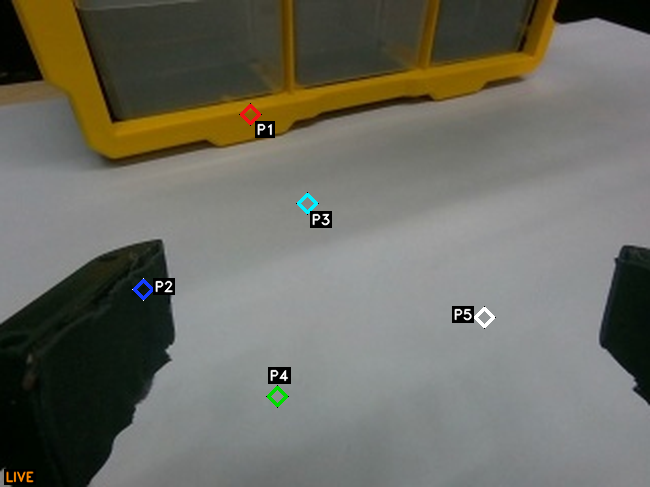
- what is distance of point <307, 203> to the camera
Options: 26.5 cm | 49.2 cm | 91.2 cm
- 26.5 cm
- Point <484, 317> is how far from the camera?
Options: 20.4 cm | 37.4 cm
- 20.4 cm
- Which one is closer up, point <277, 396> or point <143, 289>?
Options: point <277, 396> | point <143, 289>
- point <143, 289>
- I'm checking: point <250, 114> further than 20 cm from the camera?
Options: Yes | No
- Yes
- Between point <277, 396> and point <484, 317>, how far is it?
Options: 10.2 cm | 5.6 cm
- 10.2 cm
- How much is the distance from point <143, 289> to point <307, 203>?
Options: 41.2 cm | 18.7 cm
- 18.7 cm
